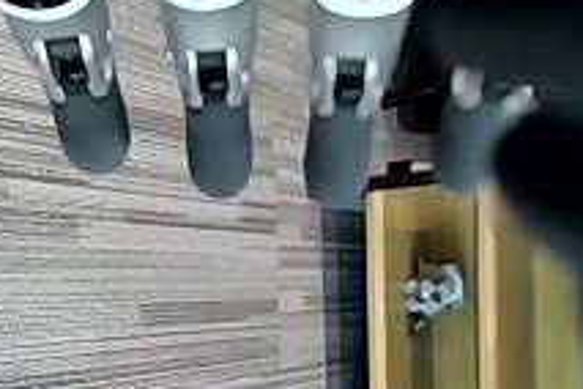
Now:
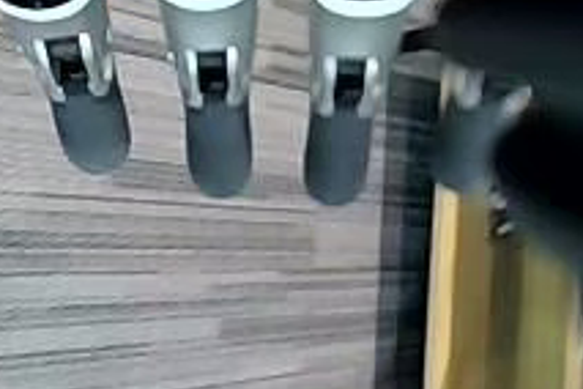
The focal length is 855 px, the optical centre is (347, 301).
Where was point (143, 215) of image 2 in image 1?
[162, 344]
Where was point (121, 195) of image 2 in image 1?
[146, 332]
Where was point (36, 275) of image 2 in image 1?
out of view
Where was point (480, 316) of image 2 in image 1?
out of view
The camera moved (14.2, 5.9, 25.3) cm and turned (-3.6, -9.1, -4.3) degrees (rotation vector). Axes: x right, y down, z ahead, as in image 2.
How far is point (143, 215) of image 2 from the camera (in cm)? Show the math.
Match in image 1: (162, 344)
Lens distortion: small
With the camera's turn undone = (162, 344) rotated by (3.6, 9.1, 4.3) degrees = (300, 281)
Shift in x = 300 − 143 = 157 px
Pixels from centre = 300 − 347 = -47 px
Depth = (focal length × move right − pixels from centre × move ahead) ÷ shift = (855 × 14.2 − (-47) × 25.3) ÷ 157 = (12141 − (-1189.1)) ÷ 157 = 13330.1 ÷ 157 = 84.9 cm
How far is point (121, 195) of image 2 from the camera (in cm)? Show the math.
Match in image 1: (146, 332)
Lens distortion: small
With the camera's turn undone = (146, 332) rotated by (3.6, 9.1, 4.3) degrees = (285, 268)
Shift in x = 285 − 121 = 164 px
Pixels from centre = 285 − 347 = -62 px
Depth = (focal length × move right − pixels from centre × move ahead) ÷ shift = (855 × 14.2 − (-62) × 25.3) ÷ 164 = (12141 − (-1568.6)) ÷ 164 = 13709.6 ÷ 164 = 83.6 cm
